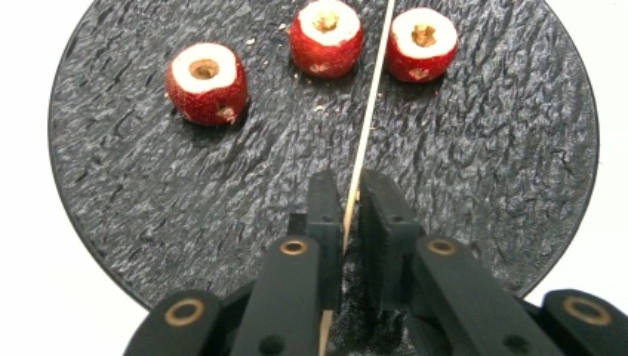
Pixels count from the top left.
(1) Depth of the spot at column 190, row 129 from the viewer? (Unit: m) Roughly is fine.
Solution: 0.13 m.
(2) 0.08 m: is the spot at column 366, row 37 farther than that from the camera? Yes or no?
Solution: Yes.
(3) Which sits in front relative to the camera, the spot at column 547, row 166 or the spot at column 508, row 34?
Solution: The spot at column 547, row 166 is nearer the lens.
(4) distance from camera to the spot at column 80, row 24? (Unit: m) Roughly is fine.
Solution: Its depth is about 0.13 m.
(5) distance from camera to the spot at column 285, row 101? (Unit: m) Roughly is fine.
Solution: The camera is 0.14 m from the spot at column 285, row 101.
